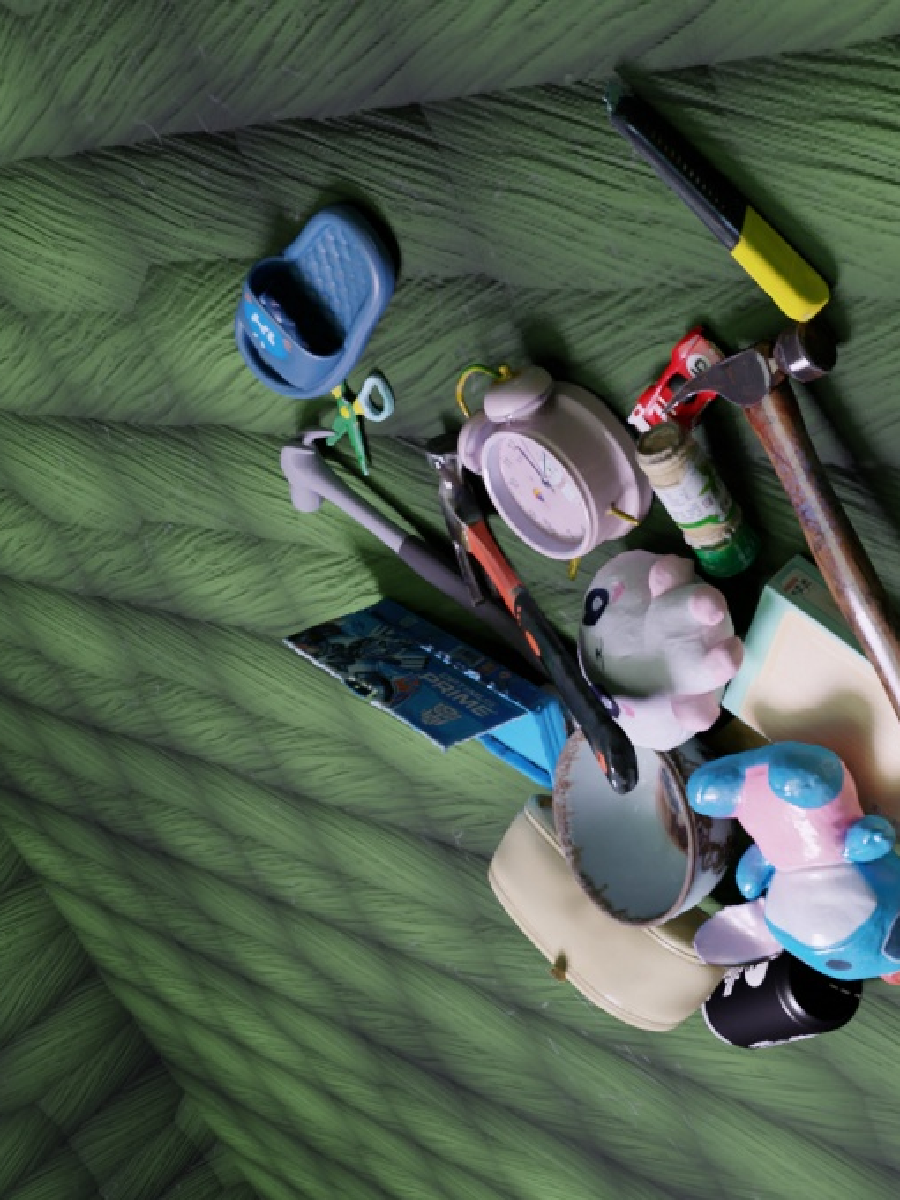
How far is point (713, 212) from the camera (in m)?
0.878
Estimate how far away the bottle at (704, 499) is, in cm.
102.0
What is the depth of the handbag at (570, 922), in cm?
133.2
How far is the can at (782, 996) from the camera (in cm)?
132.0
